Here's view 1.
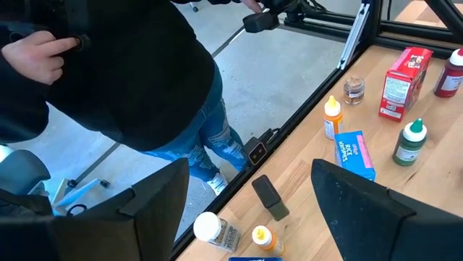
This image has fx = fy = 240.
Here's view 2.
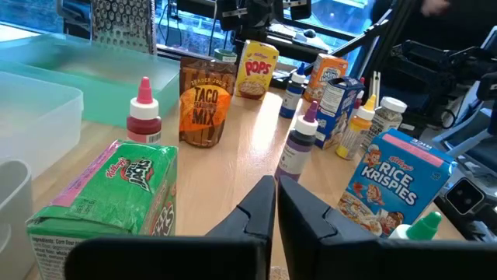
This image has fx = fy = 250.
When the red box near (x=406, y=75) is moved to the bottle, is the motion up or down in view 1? down
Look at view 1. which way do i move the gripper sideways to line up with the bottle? right
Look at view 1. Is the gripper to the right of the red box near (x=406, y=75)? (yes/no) No
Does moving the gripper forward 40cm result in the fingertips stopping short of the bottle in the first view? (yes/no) No
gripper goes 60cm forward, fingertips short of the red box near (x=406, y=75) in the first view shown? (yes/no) No
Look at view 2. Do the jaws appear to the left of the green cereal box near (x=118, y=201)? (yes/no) No
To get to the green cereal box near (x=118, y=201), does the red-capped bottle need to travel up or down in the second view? down
